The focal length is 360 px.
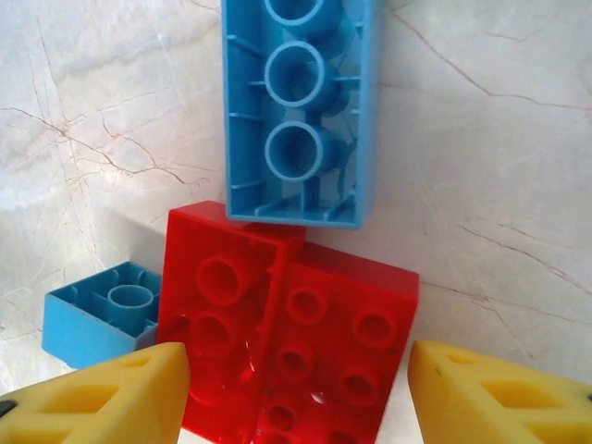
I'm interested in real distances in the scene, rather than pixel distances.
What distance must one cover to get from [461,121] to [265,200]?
0.169ft

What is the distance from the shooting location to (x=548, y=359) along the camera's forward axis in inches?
3.56

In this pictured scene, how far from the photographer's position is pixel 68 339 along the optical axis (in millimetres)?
100

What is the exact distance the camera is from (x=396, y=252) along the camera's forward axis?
0.320 feet

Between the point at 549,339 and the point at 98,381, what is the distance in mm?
104

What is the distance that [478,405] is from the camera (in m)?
0.061

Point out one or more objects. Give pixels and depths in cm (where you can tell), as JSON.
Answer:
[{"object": "blue bar", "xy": [296, 112]}, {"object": "red brick", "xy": [315, 324], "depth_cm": 8.7}]

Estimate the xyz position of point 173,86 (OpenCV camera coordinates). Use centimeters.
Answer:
(-3.6, -4.1, 11.0)

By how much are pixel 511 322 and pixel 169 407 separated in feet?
0.280

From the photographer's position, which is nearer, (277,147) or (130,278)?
(277,147)

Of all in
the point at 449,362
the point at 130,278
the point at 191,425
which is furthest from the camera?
the point at 130,278

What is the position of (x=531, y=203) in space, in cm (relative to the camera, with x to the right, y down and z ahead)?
(5.7, -0.5, 8.5)

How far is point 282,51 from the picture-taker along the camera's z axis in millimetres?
76

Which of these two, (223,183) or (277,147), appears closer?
(277,147)

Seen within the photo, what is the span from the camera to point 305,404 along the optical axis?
9.2cm

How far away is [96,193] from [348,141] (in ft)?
0.298

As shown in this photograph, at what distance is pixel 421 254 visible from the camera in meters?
0.096

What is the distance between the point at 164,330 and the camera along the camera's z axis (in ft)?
0.321
